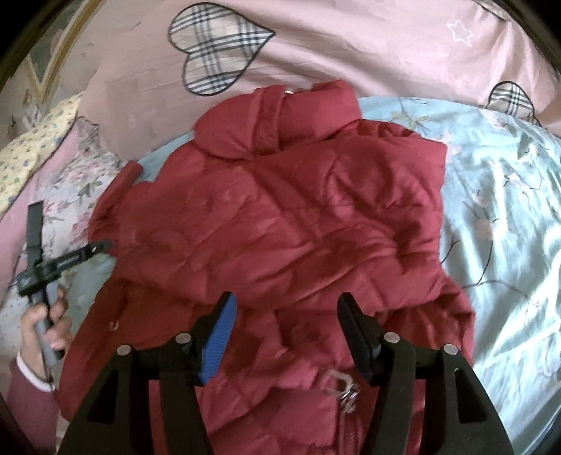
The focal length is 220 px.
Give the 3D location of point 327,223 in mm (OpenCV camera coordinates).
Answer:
(38, -14, 189)

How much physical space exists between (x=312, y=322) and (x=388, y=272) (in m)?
0.07

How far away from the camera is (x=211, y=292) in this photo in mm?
182

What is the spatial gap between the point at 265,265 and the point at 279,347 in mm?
65

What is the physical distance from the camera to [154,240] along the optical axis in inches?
9.28

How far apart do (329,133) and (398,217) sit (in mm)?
157

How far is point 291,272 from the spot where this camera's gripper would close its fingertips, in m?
0.04

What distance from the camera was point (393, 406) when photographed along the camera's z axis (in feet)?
0.13

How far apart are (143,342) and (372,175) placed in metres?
0.29

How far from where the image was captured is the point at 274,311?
0.569 ft

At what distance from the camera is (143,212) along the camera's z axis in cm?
27.6

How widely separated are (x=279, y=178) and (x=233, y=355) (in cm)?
17.2

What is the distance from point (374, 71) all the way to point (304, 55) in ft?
0.38

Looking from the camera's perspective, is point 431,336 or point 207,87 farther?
point 207,87

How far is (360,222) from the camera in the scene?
17.5 centimetres

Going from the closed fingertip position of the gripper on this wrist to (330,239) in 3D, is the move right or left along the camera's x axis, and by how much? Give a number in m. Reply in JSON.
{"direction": "right", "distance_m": 0.038}

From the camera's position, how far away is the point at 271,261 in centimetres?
17.3

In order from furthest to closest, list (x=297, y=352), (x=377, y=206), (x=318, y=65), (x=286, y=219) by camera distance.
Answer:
(x=318, y=65)
(x=286, y=219)
(x=377, y=206)
(x=297, y=352)

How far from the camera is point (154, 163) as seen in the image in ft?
1.43

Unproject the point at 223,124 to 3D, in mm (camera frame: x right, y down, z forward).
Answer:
(-93, -178, 288)

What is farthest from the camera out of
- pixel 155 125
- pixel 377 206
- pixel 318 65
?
pixel 155 125

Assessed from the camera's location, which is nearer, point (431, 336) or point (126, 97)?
point (431, 336)

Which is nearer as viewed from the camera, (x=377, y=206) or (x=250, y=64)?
(x=377, y=206)

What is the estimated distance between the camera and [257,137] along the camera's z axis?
280 mm

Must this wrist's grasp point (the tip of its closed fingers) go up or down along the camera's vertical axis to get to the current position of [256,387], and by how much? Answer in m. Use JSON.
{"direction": "down", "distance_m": 0.078}

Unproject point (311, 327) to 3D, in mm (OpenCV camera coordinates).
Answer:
(20, 66, 151)

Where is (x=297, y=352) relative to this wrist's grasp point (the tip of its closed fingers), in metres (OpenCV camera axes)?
(0.009, 0.047, 0.015)
